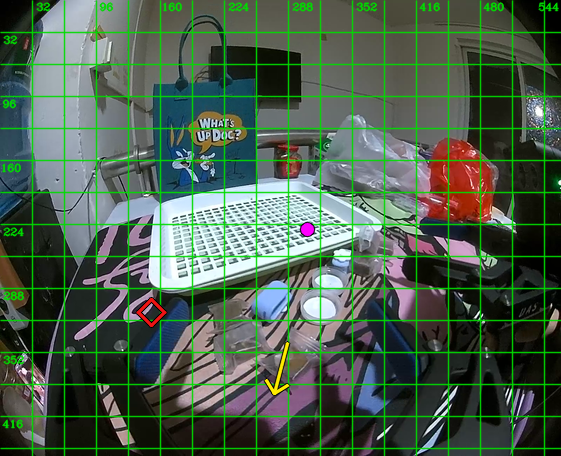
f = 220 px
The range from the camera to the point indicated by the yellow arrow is 12.9 cm.
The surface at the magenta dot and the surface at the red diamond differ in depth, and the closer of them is the surface at the red diamond.
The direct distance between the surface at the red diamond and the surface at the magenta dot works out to 24.2 cm.
